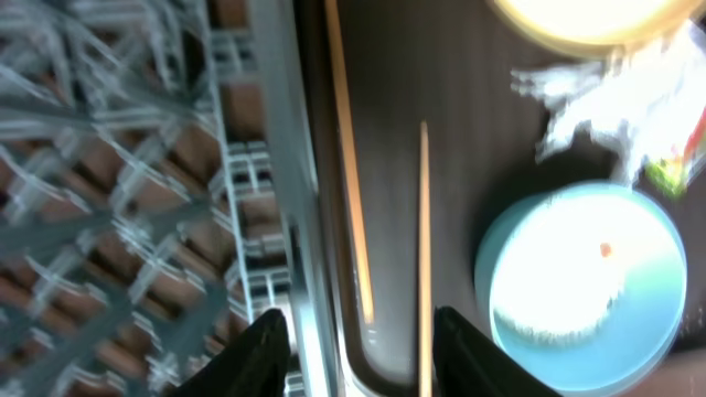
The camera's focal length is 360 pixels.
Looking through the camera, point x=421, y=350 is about 239 millimetres away.
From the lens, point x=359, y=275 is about 224 millimetres away.
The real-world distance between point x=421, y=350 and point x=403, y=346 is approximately 13 millimetres.
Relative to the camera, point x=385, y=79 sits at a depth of 217 millimetres.
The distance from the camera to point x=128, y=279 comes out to 209 millimetres.
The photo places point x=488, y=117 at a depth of 227 millimetres.
